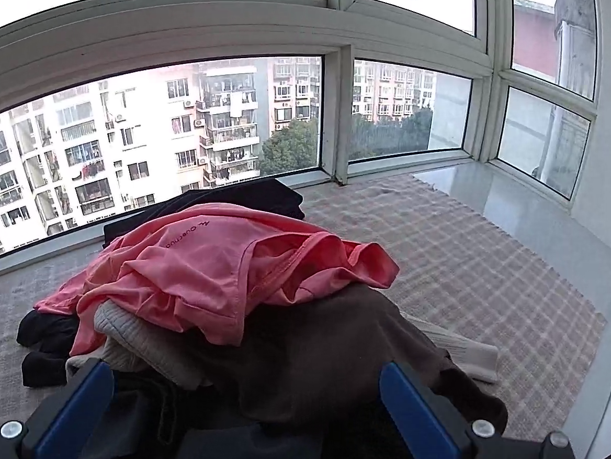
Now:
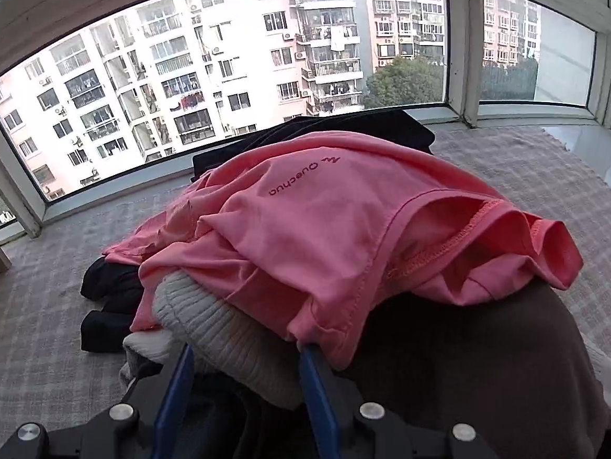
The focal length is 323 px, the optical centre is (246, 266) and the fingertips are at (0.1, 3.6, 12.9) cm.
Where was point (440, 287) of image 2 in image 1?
[281, 294]
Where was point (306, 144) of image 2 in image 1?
[189, 214]
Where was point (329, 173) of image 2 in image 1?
[204, 231]
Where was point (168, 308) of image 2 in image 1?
[107, 321]
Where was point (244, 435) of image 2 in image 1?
[163, 410]
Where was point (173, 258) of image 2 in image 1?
[106, 288]
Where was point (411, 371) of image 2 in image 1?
[270, 351]
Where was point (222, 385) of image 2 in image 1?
[143, 379]
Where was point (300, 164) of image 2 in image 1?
[185, 227]
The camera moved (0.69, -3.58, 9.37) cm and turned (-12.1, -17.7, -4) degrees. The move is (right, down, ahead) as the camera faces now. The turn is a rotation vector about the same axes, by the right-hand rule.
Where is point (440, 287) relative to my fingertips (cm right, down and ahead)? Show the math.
Match in image 1: (281, 294)
Lens distortion: too large to triangulate
Estimated depth ≈ 13.6 cm
Right of the camera ≈ 9.4 cm
Down from the camera ≈ 1.0 cm
From the fingertips = (right, down, depth) − fingertips = (9.4, 1.0, 13.6) − (0.1, 3.6, 12.9) = (9.3, -2.6, 0.7) cm
Between the fingers? no
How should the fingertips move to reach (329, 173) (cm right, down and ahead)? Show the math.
Match in image 1: (204, 231)
Lens distortion: too large to triangulate
Estimated depth ≈ 14.9 cm
Right of the camera ≈ 4.0 cm
Down from the camera ≈ -4.6 cm
From the fingertips = (right, down, depth) − fingertips = (4.0, -4.6, 14.9) − (0.1, 3.6, 12.9) = (3.9, -8.2, 2.0) cm
Between the fingers? no
